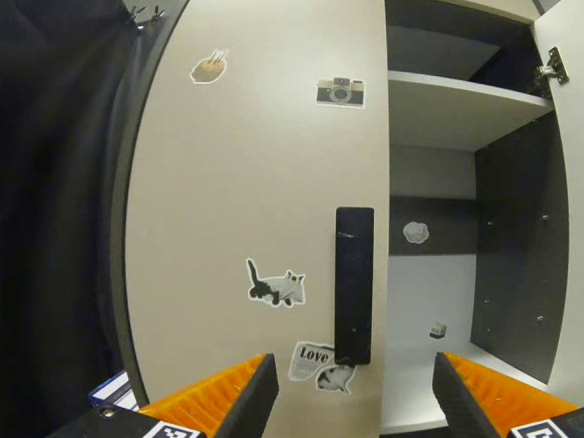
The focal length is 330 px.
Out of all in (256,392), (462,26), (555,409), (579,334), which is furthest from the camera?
(462,26)

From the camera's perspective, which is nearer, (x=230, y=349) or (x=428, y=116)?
(x=230, y=349)

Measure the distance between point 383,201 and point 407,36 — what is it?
334mm

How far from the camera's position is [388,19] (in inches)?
13.98

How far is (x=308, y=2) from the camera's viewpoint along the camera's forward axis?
11.50 inches

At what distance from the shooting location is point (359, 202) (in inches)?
10.61

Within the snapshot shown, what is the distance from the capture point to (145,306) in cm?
27.8

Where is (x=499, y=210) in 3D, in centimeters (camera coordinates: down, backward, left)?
(-1.5, -43.3, -32.9)

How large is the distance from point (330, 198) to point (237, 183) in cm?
8.3

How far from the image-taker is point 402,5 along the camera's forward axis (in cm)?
31.9

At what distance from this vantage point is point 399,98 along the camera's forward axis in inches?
13.42

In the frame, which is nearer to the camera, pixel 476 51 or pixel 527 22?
pixel 527 22

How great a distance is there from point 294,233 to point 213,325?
0.123m

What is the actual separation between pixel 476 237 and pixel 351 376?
404 millimetres

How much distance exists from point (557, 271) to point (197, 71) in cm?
48.4

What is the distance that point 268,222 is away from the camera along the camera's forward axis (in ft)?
0.899

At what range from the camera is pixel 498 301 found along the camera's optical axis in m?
0.426

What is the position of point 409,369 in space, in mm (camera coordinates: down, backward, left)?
(275, -432, -175)

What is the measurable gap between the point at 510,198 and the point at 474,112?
168 mm

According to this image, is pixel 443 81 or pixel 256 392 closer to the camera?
pixel 256 392

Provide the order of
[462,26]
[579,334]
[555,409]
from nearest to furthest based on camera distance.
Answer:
[555,409], [579,334], [462,26]

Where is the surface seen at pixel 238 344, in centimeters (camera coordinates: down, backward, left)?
(12.9, -27.2, 5.3)

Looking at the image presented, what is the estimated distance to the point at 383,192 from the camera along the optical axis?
0.268 m
